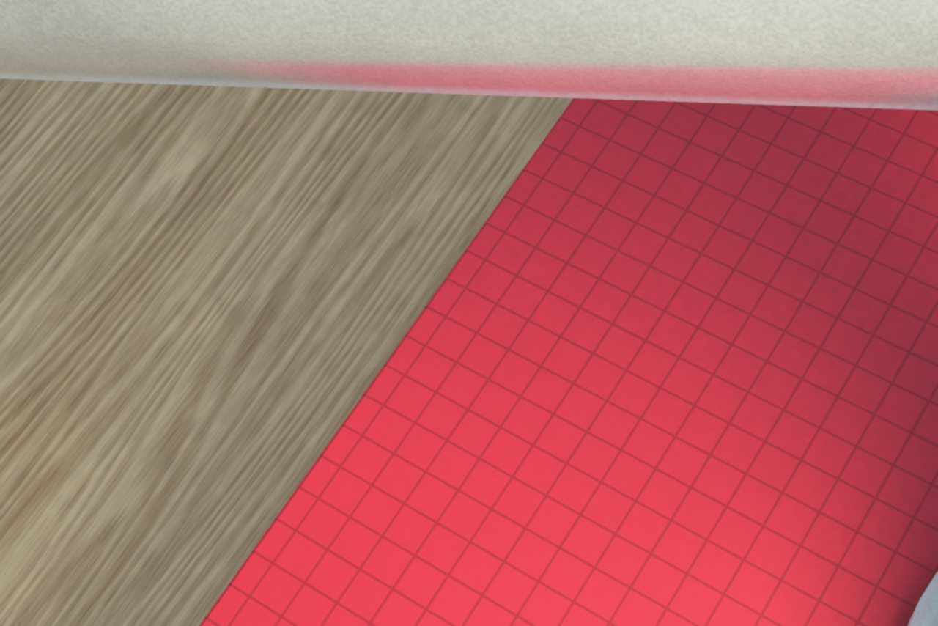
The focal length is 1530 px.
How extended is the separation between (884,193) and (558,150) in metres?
0.15

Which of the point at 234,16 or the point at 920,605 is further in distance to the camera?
the point at 920,605

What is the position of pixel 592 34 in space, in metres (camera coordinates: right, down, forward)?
(0.016, -0.037, 0.204)

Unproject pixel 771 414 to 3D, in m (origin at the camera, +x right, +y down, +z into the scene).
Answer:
(0.126, 0.042, 0.634)

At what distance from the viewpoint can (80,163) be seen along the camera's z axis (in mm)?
1737

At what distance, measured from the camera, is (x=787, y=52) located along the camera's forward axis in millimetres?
197

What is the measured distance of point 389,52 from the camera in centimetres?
21.8

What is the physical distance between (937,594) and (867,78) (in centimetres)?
39.8

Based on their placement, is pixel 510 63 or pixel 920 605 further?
pixel 920 605

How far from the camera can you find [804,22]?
7.57 inches

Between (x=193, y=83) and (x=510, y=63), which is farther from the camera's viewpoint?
(x=193, y=83)

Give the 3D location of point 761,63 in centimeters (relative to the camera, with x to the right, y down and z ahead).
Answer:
(3.9, -3.3, 20.1)

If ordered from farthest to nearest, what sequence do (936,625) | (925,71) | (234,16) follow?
(936,625)
(234,16)
(925,71)

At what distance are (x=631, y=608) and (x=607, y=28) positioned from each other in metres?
0.43

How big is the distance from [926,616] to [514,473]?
17.4 cm

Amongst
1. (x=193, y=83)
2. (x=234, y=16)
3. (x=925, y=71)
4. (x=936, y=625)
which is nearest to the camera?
(x=925, y=71)

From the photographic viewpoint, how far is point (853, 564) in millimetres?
601

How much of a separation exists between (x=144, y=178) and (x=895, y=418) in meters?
1.23

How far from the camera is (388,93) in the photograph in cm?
173.3

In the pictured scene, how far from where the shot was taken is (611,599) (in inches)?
23.84

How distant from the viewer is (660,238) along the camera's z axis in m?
0.68

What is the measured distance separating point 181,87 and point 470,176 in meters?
0.37

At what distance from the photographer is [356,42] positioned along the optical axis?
217 mm
